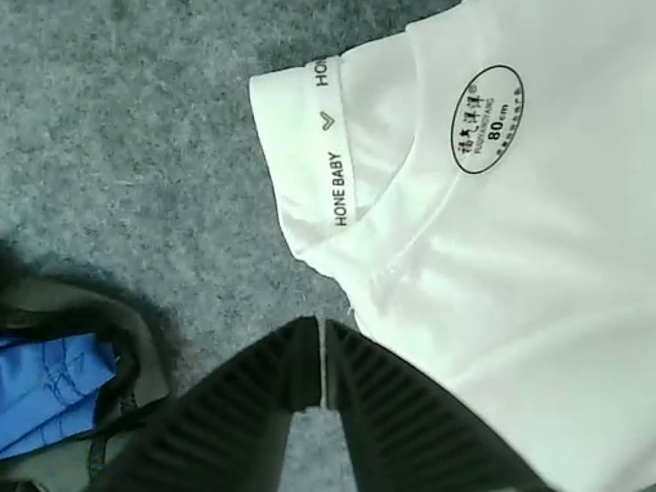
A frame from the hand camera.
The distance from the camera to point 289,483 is 24.3 centimetres.
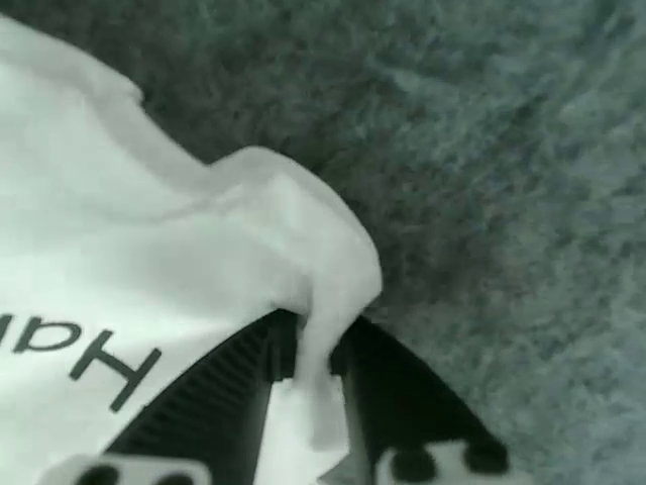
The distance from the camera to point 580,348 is 13.3 centimetres.
